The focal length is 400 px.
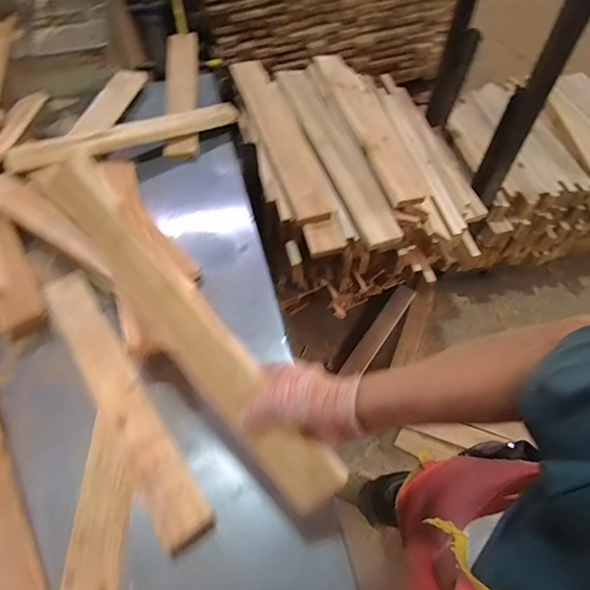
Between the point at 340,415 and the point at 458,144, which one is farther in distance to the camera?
the point at 458,144

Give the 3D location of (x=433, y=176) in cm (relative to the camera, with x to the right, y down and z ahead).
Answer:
(34.8, -29.7, 102.7)

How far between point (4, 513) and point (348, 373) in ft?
3.795

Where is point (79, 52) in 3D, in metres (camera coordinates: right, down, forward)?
(-0.562, -0.630, 1.072)

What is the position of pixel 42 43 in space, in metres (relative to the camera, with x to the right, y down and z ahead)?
(-0.631, -0.627, 1.027)

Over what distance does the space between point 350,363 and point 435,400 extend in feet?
3.812

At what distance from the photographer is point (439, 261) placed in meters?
1.363

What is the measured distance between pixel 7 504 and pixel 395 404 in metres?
0.534

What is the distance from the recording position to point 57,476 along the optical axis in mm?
597

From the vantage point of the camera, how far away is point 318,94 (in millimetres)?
1004

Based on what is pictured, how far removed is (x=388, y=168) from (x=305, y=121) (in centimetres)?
26.5

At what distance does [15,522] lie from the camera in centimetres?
53.1

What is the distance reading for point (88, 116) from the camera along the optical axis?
1.044 m

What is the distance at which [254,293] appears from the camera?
0.765m

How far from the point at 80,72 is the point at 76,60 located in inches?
1.07

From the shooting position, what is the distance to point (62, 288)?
2.408 feet

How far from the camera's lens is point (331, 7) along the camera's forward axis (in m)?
1.768

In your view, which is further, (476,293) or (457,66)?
(476,293)

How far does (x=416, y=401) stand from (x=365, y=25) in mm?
1996

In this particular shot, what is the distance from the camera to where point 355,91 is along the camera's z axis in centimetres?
97.7

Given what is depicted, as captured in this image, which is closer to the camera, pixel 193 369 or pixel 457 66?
pixel 193 369

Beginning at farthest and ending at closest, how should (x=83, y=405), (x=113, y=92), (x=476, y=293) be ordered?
(x=476, y=293), (x=113, y=92), (x=83, y=405)

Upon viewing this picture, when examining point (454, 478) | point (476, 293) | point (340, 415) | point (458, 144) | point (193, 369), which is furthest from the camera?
point (476, 293)
